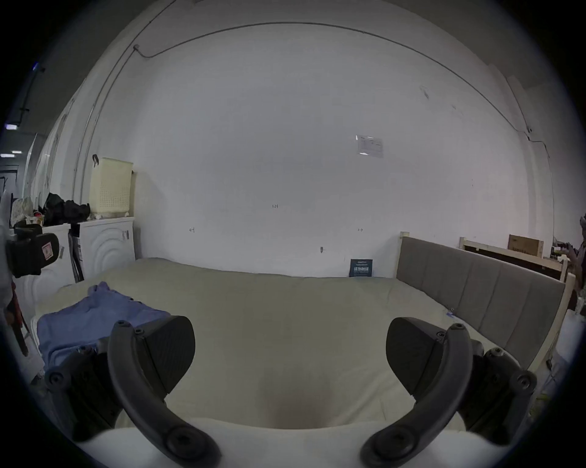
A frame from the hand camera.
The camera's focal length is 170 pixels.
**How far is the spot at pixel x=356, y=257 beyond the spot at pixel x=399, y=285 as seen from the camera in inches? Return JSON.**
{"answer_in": 10.0}

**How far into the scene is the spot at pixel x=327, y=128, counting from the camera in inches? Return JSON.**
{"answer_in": 43.2}

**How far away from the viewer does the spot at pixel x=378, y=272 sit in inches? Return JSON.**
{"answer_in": 47.4}

